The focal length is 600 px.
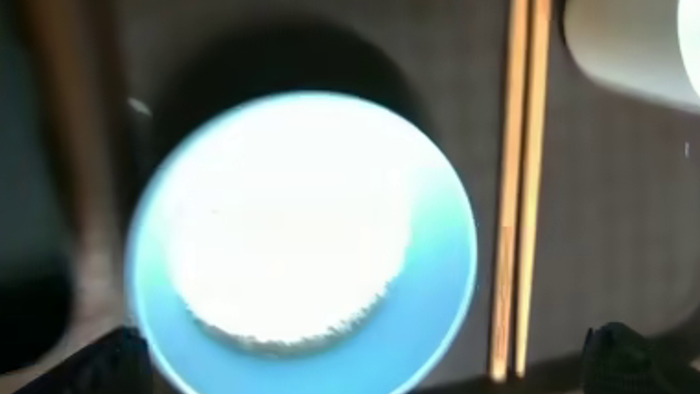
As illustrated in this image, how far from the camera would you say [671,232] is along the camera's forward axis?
0.298m

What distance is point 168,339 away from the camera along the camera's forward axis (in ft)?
0.711

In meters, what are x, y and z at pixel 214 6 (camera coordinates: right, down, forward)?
(-0.052, -0.073, 0.226)

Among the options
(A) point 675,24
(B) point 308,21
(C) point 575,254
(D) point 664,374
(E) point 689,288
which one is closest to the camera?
(D) point 664,374

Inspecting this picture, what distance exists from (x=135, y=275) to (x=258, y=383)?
6.7 centimetres

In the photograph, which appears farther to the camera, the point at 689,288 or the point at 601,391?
the point at 689,288

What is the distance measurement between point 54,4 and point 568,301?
0.257 metres

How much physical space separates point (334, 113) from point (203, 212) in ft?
0.211

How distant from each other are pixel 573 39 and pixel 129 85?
0.608ft

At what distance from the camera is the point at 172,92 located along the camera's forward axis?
229mm

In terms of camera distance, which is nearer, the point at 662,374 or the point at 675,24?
the point at 662,374

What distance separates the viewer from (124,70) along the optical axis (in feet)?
0.733

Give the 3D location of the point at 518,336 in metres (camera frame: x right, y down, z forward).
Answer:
(0.080, 0.065, 0.287)

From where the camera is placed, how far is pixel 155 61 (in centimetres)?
22.5

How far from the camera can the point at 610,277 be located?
0.967ft

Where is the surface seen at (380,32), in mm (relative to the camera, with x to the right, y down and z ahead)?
(13, -68, 242)

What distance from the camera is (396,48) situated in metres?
0.246

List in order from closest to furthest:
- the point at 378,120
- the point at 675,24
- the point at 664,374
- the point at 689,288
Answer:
the point at 664,374, the point at 675,24, the point at 378,120, the point at 689,288

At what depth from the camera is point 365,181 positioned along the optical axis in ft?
0.822

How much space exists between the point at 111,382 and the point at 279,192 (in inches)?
6.00

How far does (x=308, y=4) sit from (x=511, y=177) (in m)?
0.117

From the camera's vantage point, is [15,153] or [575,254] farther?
[575,254]

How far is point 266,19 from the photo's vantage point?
0.231 metres
